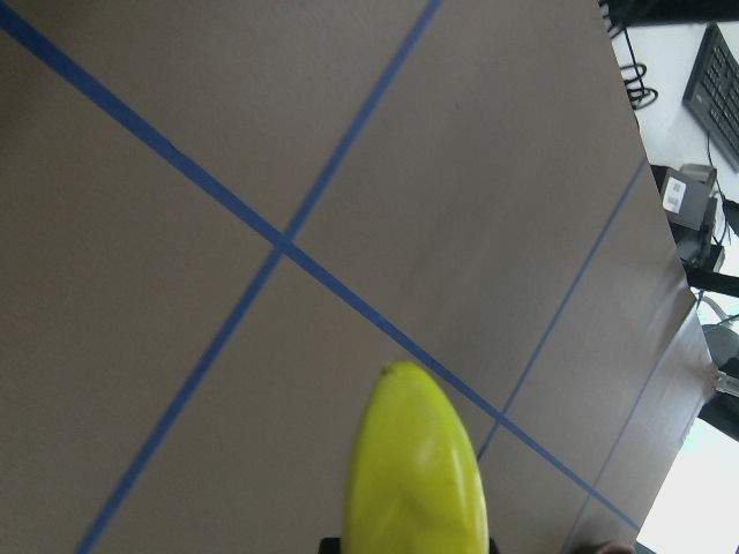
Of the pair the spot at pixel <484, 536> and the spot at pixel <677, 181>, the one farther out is the spot at pixel <677, 181>.
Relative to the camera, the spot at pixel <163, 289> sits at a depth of 0.33 m.
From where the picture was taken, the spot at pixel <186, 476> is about 0.38 m away.
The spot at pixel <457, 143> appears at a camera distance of 0.47 m.
